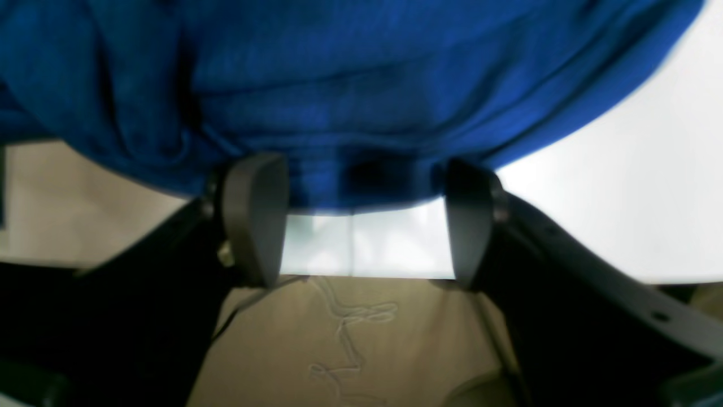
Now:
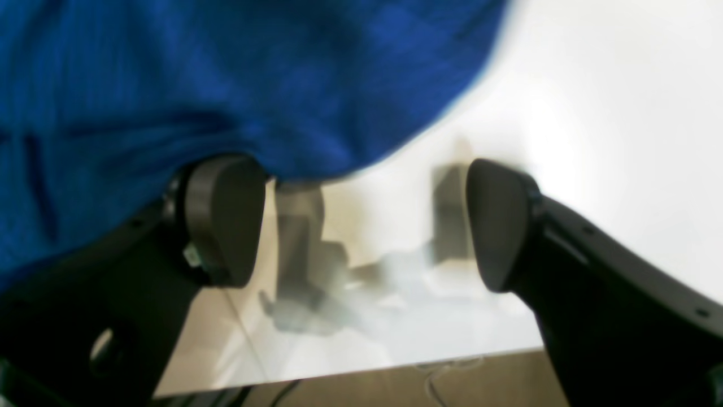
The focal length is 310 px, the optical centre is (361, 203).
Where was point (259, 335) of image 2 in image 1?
[359, 228]
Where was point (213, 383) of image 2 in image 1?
[291, 267]
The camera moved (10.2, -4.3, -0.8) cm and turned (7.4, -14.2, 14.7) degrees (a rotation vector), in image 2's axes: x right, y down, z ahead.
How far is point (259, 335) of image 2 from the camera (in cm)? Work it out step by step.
In image 1: (359, 228)
Lens distortion: small
Corrected for the turn = (359, 228) rotated by (-7.4, 14.2, -14.7) degrees = (449, 260)
Disparity in x = 449 - 259 = 190 px
Pixels from centre = 449 - 361 = 88 px
Depth = (focal length * move right - pixels from centre * move ahead) / disparity = (310 * 10.2 - 88 * (-0.8)) / 190 = (3162 - (-70.4)) / 190 = 3232.4 / 190 = 17.0 cm
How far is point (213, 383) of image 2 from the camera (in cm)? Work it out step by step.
In image 1: (291, 267)
Lens distortion: small
Corrected for the turn = (291, 267) rotated by (-7.4, 14.2, -14.7) degrees = (391, 315)
Disparity in x = 391 - 213 = 178 px
Pixels from centre = 391 - 361 = 30 px
Depth = (focal length * move right - pixels from centre * move ahead) / disparity = (310 * 10.2 - 30 * (-0.8)) / 178 = (3162 - (-24)) / 178 = 3186 / 178 = 17.9 cm
